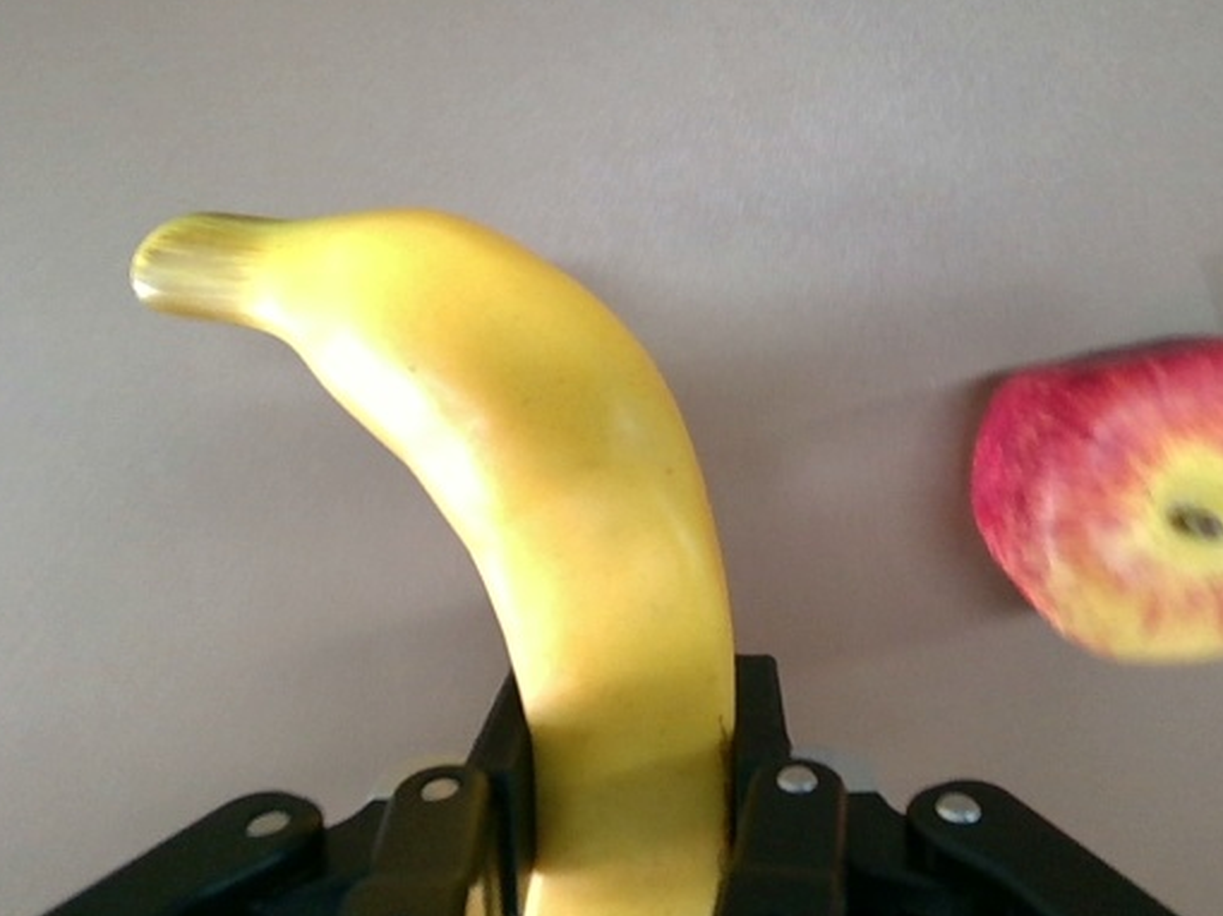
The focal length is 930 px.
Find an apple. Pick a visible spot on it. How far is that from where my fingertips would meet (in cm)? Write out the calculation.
Where the fingertips would meet: at (644, 711), depth ≈ 16.4 cm
Apple: at (1164, 499), depth ≈ 17.9 cm
Forward = object depth - fingertip depth = 17.9 - 16.4 = 1.5 cm
Right of the fingertips ≈ 10.0 cm
Down from the fingertips ≈ -3.5 cm
Distance = √(forward² + right² + down²) = √(1.5² + 10.0² + (-3.5)²) = 10.7 cm
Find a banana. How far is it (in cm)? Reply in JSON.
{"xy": [576, 495], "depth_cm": 13.0}
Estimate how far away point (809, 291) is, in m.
0.233
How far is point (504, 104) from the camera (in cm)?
22.9
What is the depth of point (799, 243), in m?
0.232
